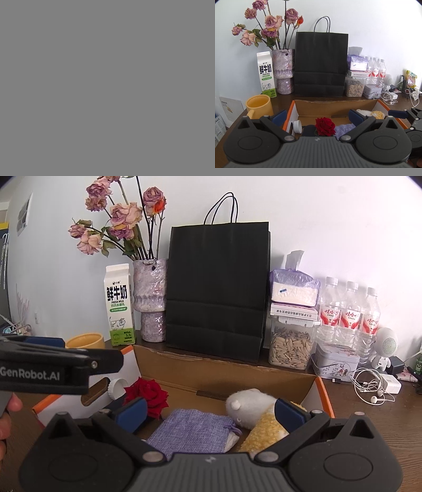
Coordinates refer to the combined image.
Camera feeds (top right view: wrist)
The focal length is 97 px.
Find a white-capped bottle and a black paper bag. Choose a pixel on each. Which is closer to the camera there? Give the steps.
White-capped bottle: pixel (297, 126), depth ~ 24.5 cm
Black paper bag: pixel (320, 64), depth ~ 45.0 cm
Comparison: 24.5 < 45.0
Closer: white-capped bottle
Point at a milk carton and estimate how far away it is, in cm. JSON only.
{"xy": [266, 73], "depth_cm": 40.3}
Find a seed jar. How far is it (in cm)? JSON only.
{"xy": [354, 88], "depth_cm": 47.9}
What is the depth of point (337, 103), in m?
0.323
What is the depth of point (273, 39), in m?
0.377
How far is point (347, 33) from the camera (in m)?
0.486
